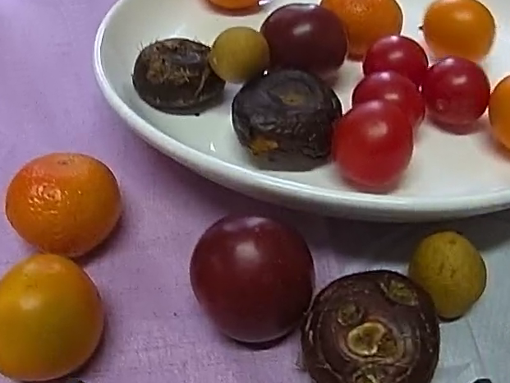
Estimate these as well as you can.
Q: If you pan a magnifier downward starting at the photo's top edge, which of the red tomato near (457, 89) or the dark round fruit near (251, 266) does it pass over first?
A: the red tomato
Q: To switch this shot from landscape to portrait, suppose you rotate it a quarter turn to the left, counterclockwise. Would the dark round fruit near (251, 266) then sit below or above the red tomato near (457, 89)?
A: below
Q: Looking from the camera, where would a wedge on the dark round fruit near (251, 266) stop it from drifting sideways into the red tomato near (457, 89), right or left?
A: right
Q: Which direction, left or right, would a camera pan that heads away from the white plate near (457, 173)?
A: left
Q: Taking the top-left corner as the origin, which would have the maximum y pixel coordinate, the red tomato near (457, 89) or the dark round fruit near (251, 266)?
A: the dark round fruit
